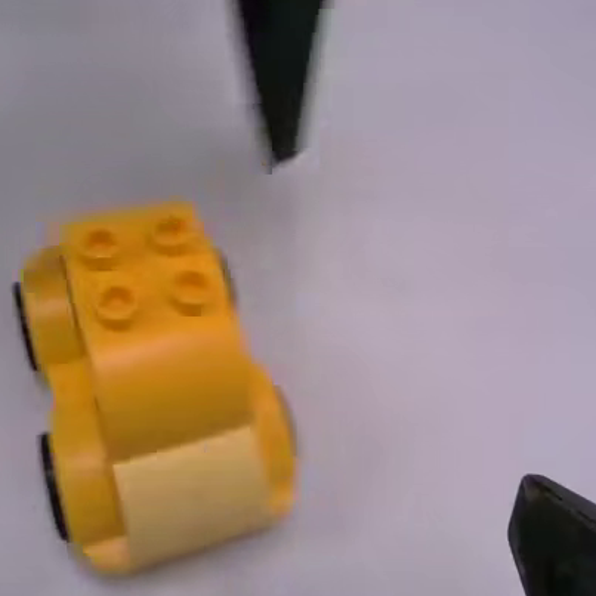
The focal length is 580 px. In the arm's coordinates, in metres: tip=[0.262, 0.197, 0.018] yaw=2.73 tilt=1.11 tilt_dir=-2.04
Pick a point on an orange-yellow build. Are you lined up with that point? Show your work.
Orange-yellow build: pixel (170, 459)
Where the gripper would land if lowered vertically: (206, 588)
Offset right in the picture ≈ -0.010 m
Offset up in the picture ≈ 0.018 m
Picture right, in the arm's axes = (cos(yaw), sin(yaw)) = (cos(2.73), sin(2.73)) = (-0.916, 0.400)
Picture up, in the arm's axes = (-sin(yaw), cos(yaw)) = (-0.400, -0.916)
Move = offset right × picture right + offset up × picture up = -0.010 × (-0.916, 0.400) + 0.018 × (-0.400, -0.916) = (0.002, -0.020) m
Target = tip + move = (0.262, 0.197) + (0.002, -0.020) = (0.264, 0.177) m
Distance to move = √(0.002² + (-0.020)²) = 0.02010 m
Lined up (within 0.02 m)? 0.02010 ≥ 0.02, so no
